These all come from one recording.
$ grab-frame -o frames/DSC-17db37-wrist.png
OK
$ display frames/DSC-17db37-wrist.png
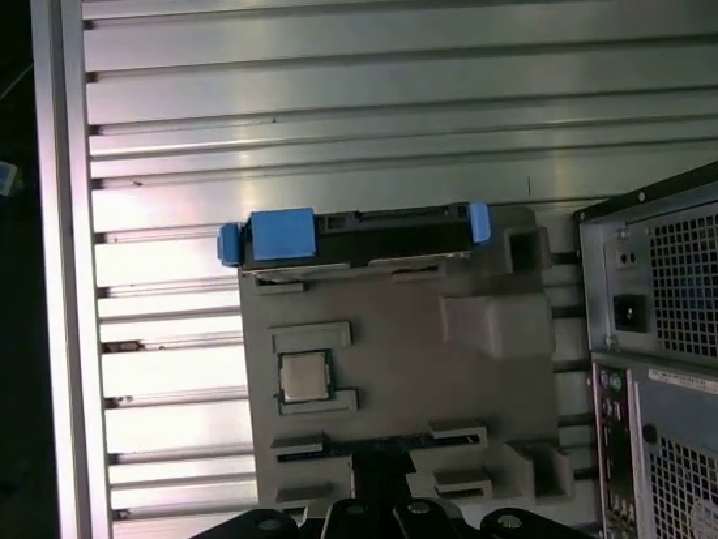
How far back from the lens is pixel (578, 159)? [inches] Approximately 15.5 in
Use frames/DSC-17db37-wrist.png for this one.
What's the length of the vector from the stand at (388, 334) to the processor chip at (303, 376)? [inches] Approximately 2.6 in
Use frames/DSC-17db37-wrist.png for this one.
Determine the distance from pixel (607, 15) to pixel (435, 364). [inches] Approximately 11.8 in
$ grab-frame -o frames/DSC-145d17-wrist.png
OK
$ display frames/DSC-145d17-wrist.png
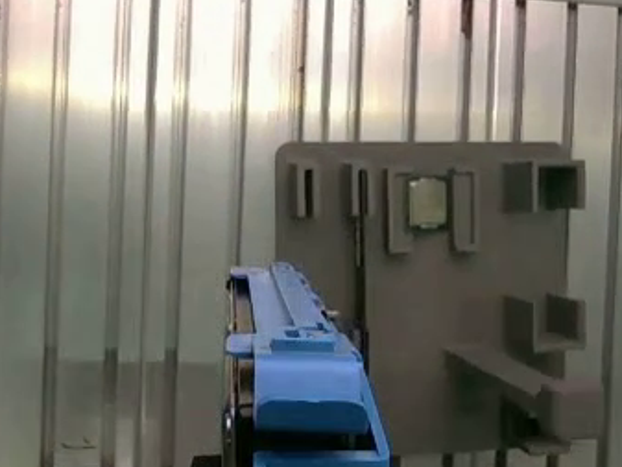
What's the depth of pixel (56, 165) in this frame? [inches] Approximately 18.7 in
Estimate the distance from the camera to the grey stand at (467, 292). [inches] Approximately 20.8 in
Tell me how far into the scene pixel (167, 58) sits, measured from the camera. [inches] Approximately 19.0 in
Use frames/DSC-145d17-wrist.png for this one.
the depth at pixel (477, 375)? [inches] Approximately 18.9 in
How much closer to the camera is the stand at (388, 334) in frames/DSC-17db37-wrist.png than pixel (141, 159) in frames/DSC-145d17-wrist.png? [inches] 4.4 in
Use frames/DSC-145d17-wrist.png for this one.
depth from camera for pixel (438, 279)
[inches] Approximately 20.5 in
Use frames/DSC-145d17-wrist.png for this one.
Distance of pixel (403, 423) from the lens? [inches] Approximately 20.6 in
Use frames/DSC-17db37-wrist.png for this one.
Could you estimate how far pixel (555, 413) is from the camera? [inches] Approximately 14.8 in
